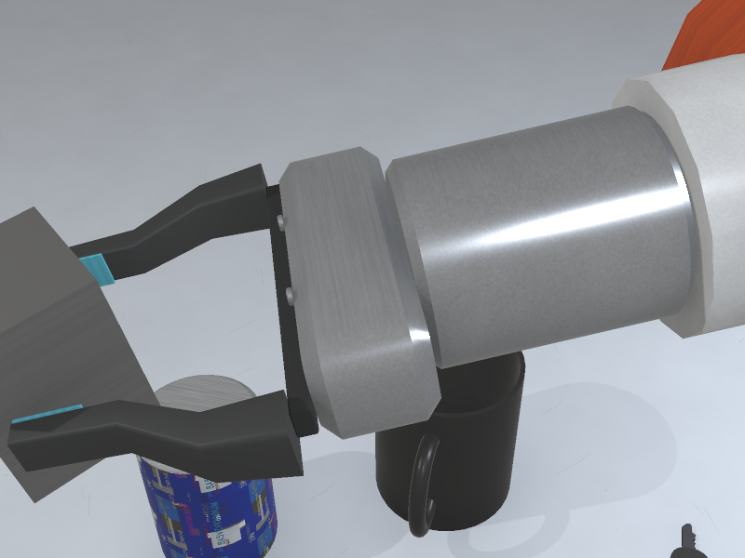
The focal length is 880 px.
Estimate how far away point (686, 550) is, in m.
0.546
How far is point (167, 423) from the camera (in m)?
0.222
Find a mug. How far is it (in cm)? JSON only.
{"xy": [455, 449], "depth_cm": 51.4}
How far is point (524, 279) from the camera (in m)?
0.232
